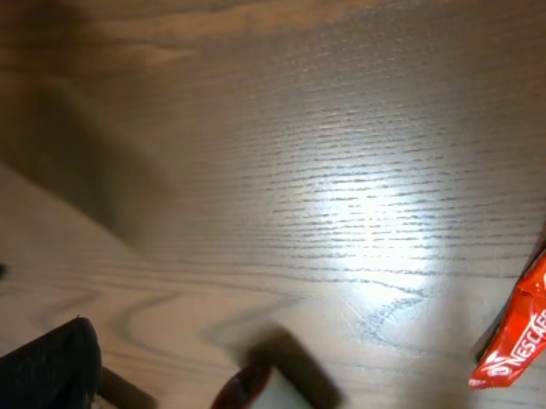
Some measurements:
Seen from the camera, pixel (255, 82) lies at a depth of 26.5 cm.
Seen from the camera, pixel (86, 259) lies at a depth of 39.7 cm.
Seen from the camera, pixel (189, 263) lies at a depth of 35.5 cm.
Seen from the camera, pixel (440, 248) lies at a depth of 26.7 cm.
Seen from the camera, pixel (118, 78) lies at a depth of 30.1 cm.
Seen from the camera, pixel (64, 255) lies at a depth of 40.6 cm.
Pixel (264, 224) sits 31.0 cm from the camera.
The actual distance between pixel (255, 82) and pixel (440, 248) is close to 15.2 cm.
